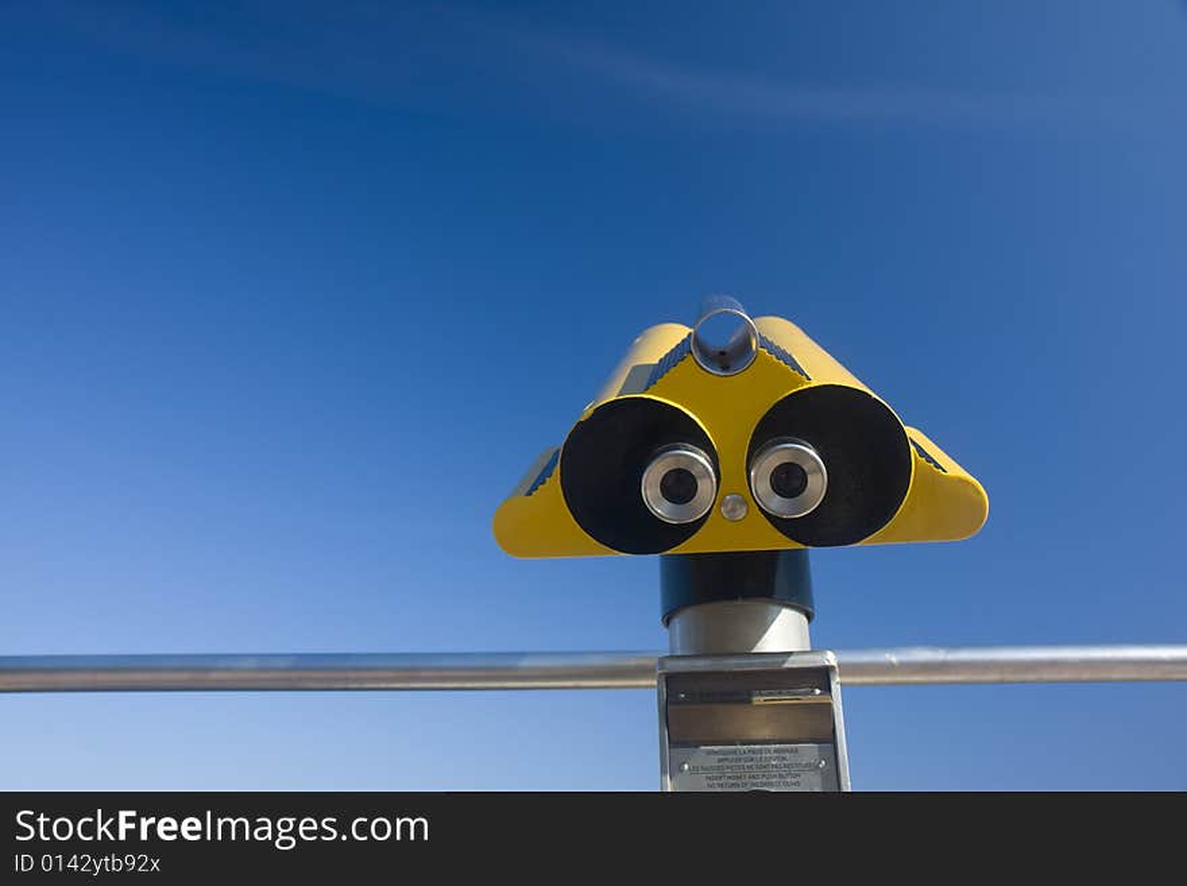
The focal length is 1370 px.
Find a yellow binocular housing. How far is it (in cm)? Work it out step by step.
Pixel: (737, 456)
Edges: (530, 468), (975, 480)
Apparent size = sqrt((975 - 530)^2 + (480 - 468)^2) = 445 px
Actual size: about 37.5 cm
Depth = focal length * actual size / apparent size = 1370 * 37.5 / 445 = 115.4 cm
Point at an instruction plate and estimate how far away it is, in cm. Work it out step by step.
Pixel: (753, 768)
Edges: (671, 768), (835, 768)
Apparent size = 835 - 671 = 164 px
Actual size: about 13.9 cm
Depth = focal length * actual size / apparent size = 1370 * 13.9 / 164 = 116.1 cm
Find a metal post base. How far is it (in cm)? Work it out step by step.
Pixel: (746, 677)
Edges: (722, 556), (768, 788)
Apparent size = sqrt((768 - 722)^2 + (788 - 556)^2) = 237 px
Actual size: about 20.4 cm
Depth = focal length * actual size / apparent size = 1370 * 20.4 / 237 = 117.9 cm
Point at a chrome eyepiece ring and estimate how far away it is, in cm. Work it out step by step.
Pixel: (679, 484)
Edges: (673, 522), (685, 444)
Apparent size = sqrt((685 - 673)^2 + (522 - 444)^2) = 79 px
Actual size: about 6.6 cm
Depth = focal length * actual size / apparent size = 1370 * 6.6 / 79 = 114.5 cm
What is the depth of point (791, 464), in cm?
114.0
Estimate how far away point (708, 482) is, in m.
1.139
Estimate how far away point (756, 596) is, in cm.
123.0
